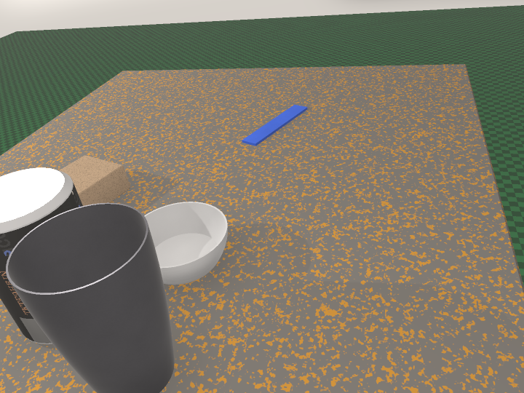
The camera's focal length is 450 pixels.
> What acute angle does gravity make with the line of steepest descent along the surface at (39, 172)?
90 degrees
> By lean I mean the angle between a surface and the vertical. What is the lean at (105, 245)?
3 degrees
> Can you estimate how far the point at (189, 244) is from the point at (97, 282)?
8 inches
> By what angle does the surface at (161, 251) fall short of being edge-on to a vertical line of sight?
90 degrees
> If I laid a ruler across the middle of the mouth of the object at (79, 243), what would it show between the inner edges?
3 inches
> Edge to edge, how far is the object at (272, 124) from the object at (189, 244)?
6 inches
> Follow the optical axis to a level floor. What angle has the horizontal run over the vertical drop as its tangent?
56 degrees
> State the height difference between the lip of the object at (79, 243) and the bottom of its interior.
4 inches
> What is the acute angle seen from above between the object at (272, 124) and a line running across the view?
53 degrees
